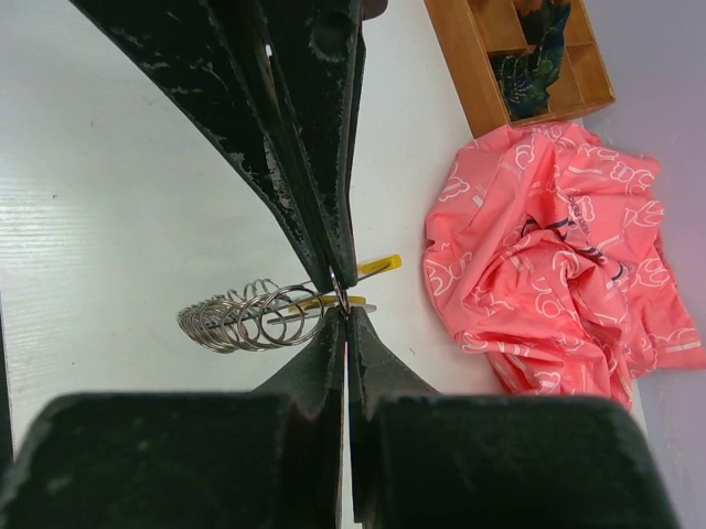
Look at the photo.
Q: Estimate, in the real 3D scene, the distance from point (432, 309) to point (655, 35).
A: 490 mm
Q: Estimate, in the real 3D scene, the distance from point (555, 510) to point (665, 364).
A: 681 mm
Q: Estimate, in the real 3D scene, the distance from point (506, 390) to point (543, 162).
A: 253 mm
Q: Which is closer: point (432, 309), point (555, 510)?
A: point (555, 510)
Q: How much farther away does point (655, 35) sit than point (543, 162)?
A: 91 mm
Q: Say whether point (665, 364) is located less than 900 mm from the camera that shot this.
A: yes
